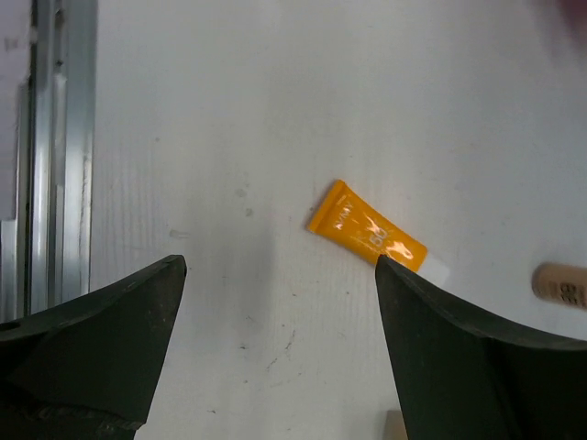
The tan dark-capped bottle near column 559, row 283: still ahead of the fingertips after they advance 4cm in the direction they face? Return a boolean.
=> True
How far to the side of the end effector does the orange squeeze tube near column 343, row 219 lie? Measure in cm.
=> 4.3cm to the right.
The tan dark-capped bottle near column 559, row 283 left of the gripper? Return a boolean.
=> False
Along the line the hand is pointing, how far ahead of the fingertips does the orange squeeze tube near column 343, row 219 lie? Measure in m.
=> 0.092m.
